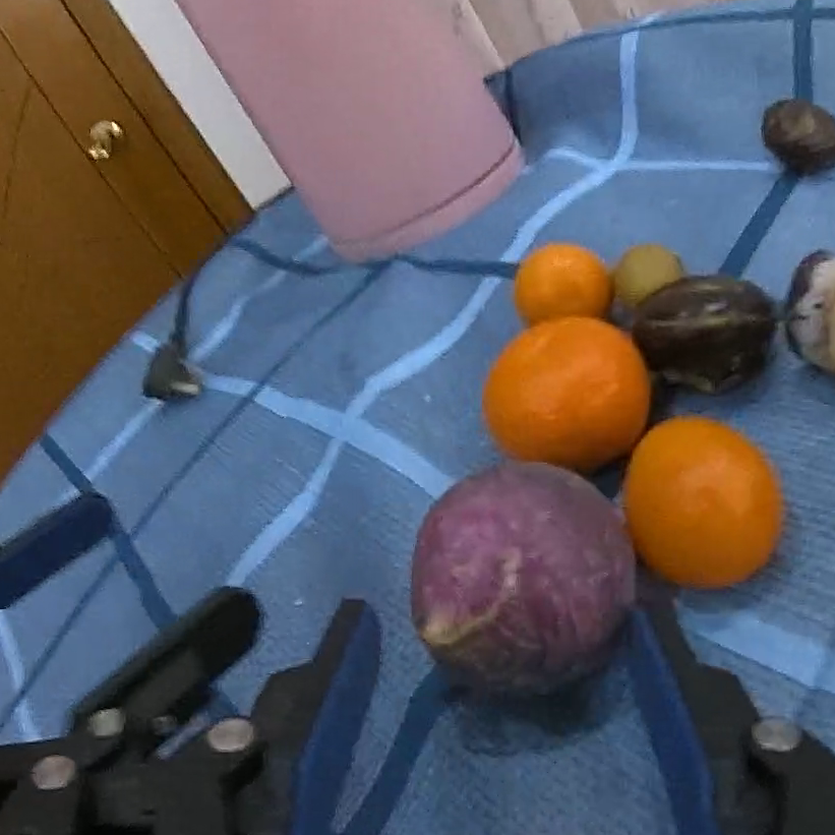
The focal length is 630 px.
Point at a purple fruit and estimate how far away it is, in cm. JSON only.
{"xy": [522, 578], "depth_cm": 10.6}
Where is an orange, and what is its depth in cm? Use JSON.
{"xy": [703, 501], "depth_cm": 12.0}
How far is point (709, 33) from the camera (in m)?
0.267
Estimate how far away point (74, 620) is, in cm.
24.3
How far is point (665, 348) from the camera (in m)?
0.164
